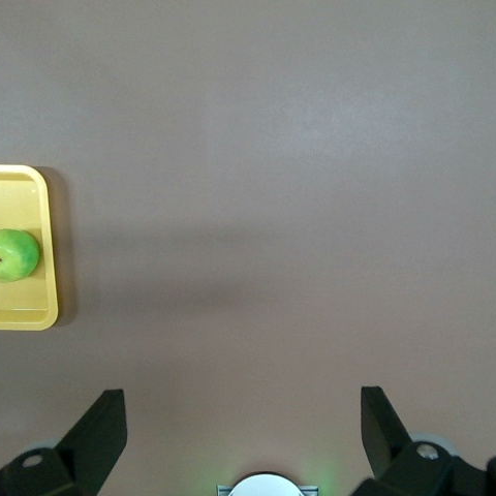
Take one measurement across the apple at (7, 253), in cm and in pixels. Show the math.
Physical size ~ 8.0 cm
Edge pixels: (7, 229), (7, 282)
Size in pixels = 282 - 229 = 53 px
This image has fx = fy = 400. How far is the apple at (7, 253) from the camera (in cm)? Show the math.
Depth = focal length * physical size / size in pixels = 400 * 8.0 / 53 = 60.4 cm
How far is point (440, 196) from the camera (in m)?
0.625
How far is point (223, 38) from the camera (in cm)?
58.4
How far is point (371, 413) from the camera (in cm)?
13.2
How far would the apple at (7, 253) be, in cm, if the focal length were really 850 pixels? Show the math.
Depth = focal length * physical size / size in pixels = 850 * 8.0 / 53 = 128.3 cm
